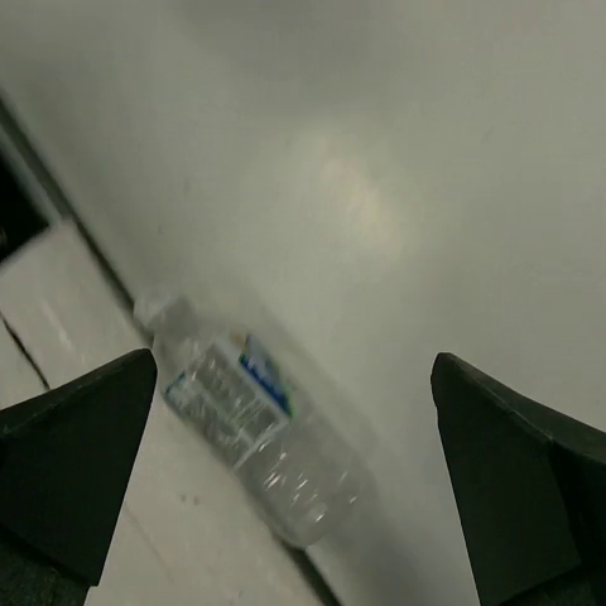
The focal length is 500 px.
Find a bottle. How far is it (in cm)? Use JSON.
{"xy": [221, 381], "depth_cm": 31.4}
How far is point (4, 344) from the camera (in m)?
0.406
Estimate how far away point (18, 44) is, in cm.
40.9
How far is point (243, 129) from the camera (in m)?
0.376
